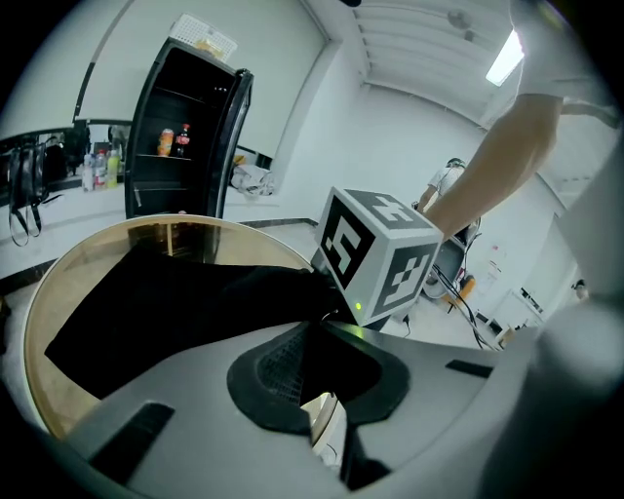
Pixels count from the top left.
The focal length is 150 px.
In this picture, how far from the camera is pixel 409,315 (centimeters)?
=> 115 centimeters
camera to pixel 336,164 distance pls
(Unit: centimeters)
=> 221 centimeters
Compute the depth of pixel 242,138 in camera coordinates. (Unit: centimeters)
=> 106 centimeters
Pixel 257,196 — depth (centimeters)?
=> 136 centimeters
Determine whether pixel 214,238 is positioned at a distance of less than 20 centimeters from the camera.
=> no
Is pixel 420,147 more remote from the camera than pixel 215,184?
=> yes
